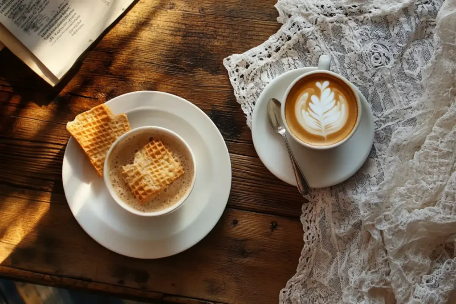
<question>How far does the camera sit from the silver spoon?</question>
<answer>0.719 m</answer>
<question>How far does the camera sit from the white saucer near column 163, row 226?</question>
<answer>0.712 m</answer>
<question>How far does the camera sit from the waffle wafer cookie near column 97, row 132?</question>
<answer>0.701 m</answer>
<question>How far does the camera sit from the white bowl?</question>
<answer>0.702 m</answer>
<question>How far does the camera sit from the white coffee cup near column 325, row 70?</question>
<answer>0.706 m</answer>
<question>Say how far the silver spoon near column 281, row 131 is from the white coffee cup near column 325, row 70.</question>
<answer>0.085 m</answer>
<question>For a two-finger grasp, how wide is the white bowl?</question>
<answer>0.100 m</answer>
